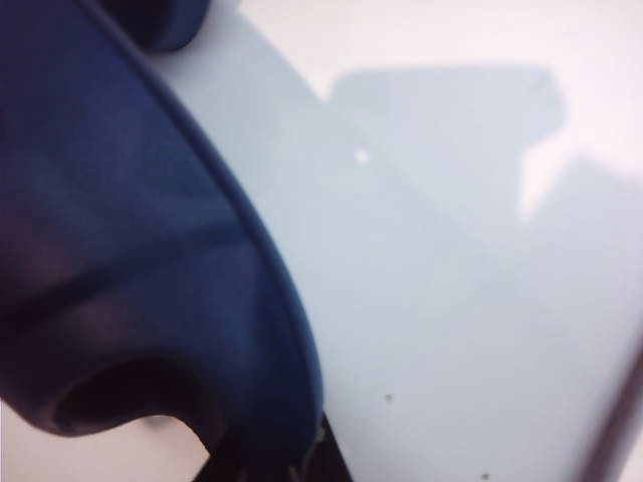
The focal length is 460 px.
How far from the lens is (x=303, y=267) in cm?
18.4

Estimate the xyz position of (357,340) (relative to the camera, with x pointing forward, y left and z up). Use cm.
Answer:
(17.8, -1.2, -4.0)

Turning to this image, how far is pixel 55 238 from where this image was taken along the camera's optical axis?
147mm

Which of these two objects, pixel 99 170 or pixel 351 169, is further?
pixel 351 169

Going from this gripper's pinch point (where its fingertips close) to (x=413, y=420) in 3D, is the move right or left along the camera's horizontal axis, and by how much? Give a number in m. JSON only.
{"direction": "right", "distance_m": 0.041}

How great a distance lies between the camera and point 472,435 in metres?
0.17

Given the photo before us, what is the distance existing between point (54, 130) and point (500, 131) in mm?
154

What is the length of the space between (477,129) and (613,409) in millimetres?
108

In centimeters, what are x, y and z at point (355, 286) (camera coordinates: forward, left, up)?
(17.9, -1.1, -1.9)

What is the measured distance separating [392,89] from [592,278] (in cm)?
9.9

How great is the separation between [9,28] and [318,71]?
0.356ft

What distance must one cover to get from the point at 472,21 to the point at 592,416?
5.79 inches

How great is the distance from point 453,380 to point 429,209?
0.06 metres

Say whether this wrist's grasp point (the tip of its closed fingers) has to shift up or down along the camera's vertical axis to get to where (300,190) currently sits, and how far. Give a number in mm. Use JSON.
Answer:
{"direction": "up", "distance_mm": 57}

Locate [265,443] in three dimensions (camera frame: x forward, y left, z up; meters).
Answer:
(0.086, 0.011, -0.038)

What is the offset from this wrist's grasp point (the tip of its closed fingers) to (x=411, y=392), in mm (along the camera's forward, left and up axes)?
(77, -41, -21)

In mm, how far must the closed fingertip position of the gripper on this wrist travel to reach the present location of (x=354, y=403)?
89

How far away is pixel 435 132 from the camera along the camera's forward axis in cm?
17.2

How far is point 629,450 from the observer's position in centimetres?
15.5

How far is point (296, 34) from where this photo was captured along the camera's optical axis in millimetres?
186

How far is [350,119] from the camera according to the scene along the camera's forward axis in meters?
0.18

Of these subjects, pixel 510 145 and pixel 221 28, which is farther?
pixel 221 28

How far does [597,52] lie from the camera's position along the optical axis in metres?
0.16

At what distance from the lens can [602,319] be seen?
0.519 feet
